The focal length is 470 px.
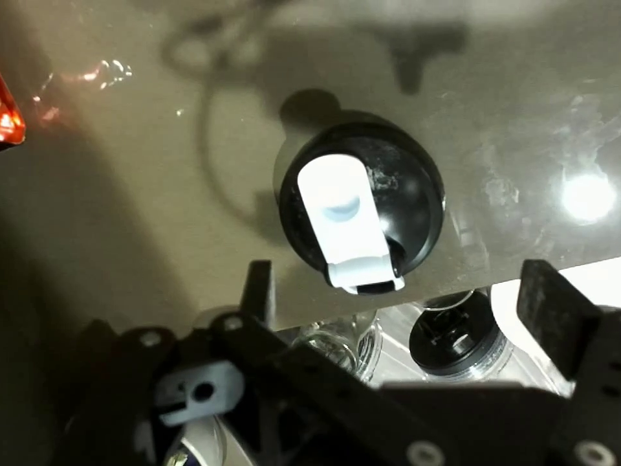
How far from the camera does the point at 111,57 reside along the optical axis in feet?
0.92

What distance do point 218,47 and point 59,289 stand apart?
9.49 inches

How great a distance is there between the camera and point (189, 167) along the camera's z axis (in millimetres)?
303

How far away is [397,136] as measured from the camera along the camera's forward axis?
25.5cm

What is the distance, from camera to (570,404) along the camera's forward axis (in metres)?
0.08

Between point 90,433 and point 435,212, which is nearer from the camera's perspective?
point 90,433

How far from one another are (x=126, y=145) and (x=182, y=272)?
0.317 ft

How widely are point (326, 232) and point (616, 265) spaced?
28.7 centimetres

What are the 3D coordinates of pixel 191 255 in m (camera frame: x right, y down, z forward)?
(-0.084, 0.016, 0.335)

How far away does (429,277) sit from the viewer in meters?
0.30

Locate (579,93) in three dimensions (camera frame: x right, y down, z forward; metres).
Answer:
(0.132, -0.069, 0.233)

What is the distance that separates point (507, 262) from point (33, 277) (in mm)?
354

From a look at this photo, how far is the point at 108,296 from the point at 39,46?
18.3cm

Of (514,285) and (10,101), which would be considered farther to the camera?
(514,285)

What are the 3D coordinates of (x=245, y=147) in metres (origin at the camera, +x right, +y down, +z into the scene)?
(-0.039, -0.052, 0.288)

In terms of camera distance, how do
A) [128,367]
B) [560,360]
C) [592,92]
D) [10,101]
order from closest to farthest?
[128,367] → [560,360] → [592,92] → [10,101]

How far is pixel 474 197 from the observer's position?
27.0 centimetres

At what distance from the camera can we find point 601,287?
15.86 inches

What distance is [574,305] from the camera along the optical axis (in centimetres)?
12.8

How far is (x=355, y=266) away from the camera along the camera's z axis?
0.25 m

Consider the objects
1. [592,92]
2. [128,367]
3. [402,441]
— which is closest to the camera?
[402,441]

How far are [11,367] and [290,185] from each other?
313 millimetres

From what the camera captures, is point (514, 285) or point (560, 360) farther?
point (514, 285)
